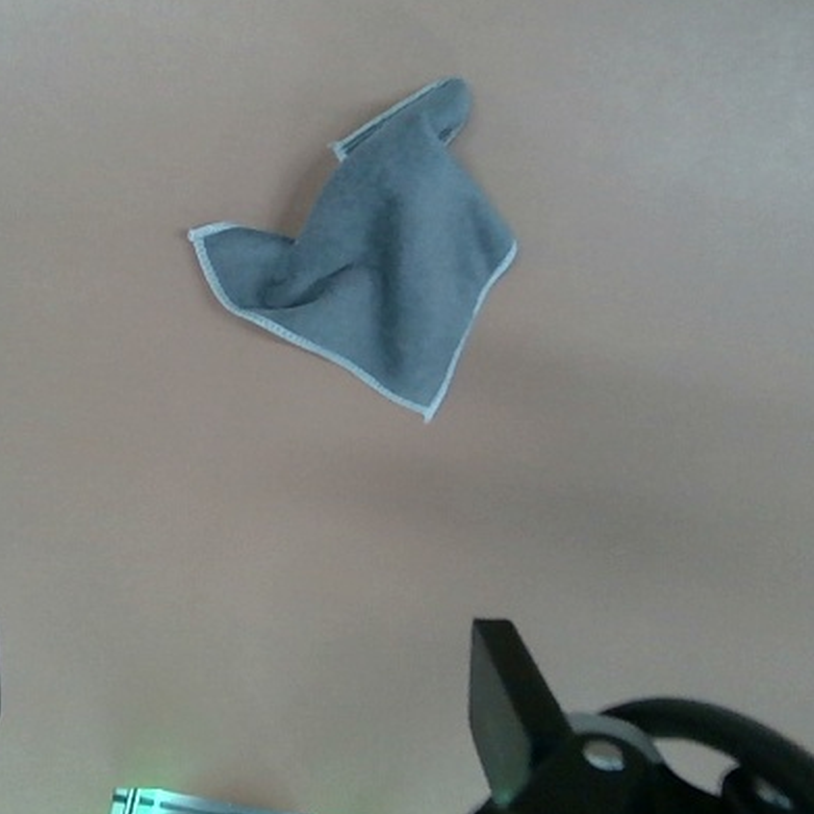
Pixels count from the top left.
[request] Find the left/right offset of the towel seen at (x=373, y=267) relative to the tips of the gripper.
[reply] 6.6 centimetres to the right.
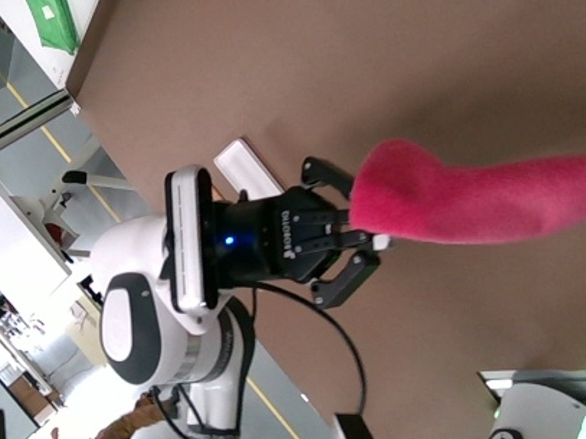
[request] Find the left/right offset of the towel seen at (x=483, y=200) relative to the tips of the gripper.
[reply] 22.7 centimetres to the right.
